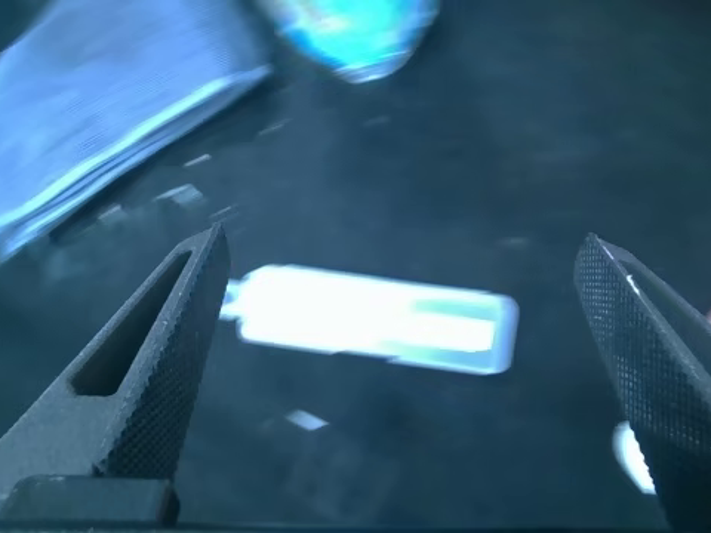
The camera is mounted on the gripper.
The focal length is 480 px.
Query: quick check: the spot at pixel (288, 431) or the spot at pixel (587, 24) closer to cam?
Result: the spot at pixel (587, 24)
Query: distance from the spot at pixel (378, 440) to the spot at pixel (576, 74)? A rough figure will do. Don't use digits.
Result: twenty centimetres
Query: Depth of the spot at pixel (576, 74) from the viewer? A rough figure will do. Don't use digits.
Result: twenty-one centimetres
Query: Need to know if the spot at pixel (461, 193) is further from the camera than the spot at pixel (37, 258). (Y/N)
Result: N
